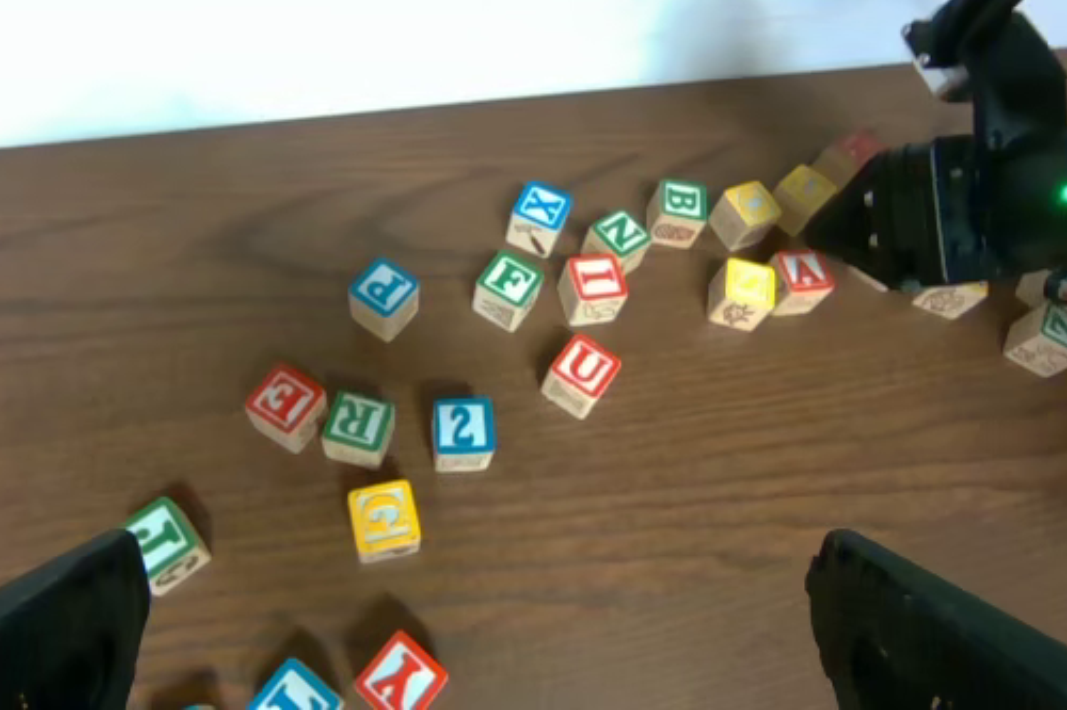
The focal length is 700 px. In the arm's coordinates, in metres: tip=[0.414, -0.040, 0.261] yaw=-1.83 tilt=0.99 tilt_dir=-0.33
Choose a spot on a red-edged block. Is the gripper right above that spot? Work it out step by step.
Red-edged block: pixel (284, 408)
Spot straight below the gripper: (407, 679)
Error right in the image ~ -0.068 m
Error up in the image ~ 0.122 m
Image right, in the arm's axes = (cos(yaw), sin(yaw)) = (cos(-1.83), sin(-1.83)) = (-0.256, -0.967)
Image up, in the arm's axes = (-sin(yaw), cos(yaw)) = (0.967, -0.256)
Move = error right * image right + error up * image up = -0.068 * (-0.256, -0.967) + 0.122 * (0.967, -0.256) = (0.135, 0.035) m
Goal = tip + move = (0.414, -0.040) + (0.135, 0.035) = (0.549, -0.005) m
Distance to move = sqrt(0.135**2 + 0.035**2) = 0.139 m
Lined up (within 0.02 m)? 0.139 >= 0.02, so no
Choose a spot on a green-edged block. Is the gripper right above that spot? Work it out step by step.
Green-edged block: pixel (361, 414)
Spot straight below the gripper: (407, 679)
Error right in the image ~ -0.030 m
Error up in the image ~ 0.120 m
Image right, in the arm's axes = (cos(yaw), sin(yaw)) = (cos(-1.83), sin(-1.83)) = (-0.256, -0.967)
Image up, in the arm's axes = (-sin(yaw), cos(yaw)) = (0.967, -0.256)
Move = error right * image right + error up * image up = -0.030 * (-0.256, -0.967) + 0.120 * (0.967, -0.256) = (0.124, -0.002) m
Goal = tip + move = (0.414, -0.040) + (0.124, -0.002) = (0.538, -0.042) m
Distance to move = sqrt(0.124**2 + (-0.002)**2) = 0.124 m
Lined up (within 0.02 m)? 0.124 >= 0.02, so no
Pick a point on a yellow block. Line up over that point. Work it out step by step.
Yellow block: pixel (385, 517)
Spot straight below the gripper: (407, 679)
Error right in the image ~ -0.014 m
Error up in the image ~ 0.069 m
Image right, in the arm's axes = (cos(yaw), sin(yaw)) = (cos(-1.83), sin(-1.83)) = (-0.256, -0.967)
Image up, in the arm's axes = (-sin(yaw), cos(yaw)) = (0.967, -0.256)
Move = error right * image right + error up * image up = -0.014 * (-0.256, -0.967) + 0.069 * (0.967, -0.256) = (0.070, -0.004) m
Goal = tip + move = (0.414, -0.040) + (0.070, -0.004) = (0.484, -0.044) m
Distance to move = sqrt(0.070**2 + (-0.004)**2) = 0.070 m
Lined up to begin with (within 0.02 m)? 0.070 >= 0.02, so no
